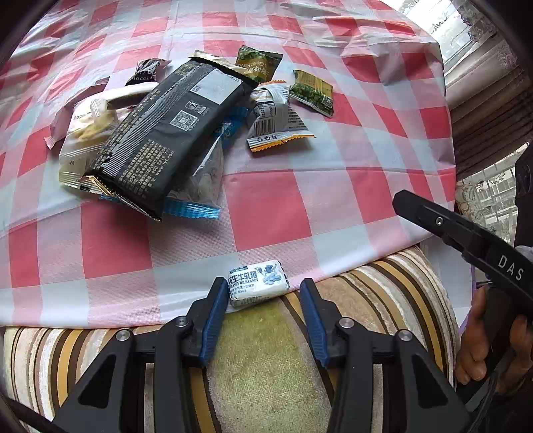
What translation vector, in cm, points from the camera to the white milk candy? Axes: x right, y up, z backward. (-0.1, -2.9, -11.5)
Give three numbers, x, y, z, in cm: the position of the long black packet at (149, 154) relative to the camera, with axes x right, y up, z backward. (-6.4, 4.3, -9.7)
